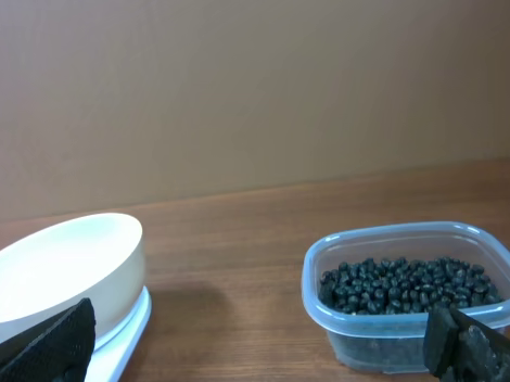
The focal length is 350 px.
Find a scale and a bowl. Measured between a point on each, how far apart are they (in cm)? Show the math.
Scale: at (113, 351), depth ≈ 32.0 cm
Bowl: at (77, 260), depth ≈ 40.7 cm
Offset across the image ≈ 10.3 cm
Depth offset = 40.7 − 32.0 = 8.7 cm
Total distance = √(offset across the image² + depth offset²) = √(10.3² + 8.7²) = 13.5 cm
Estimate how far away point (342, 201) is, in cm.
54.7
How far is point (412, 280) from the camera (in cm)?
29.0
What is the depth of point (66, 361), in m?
0.081
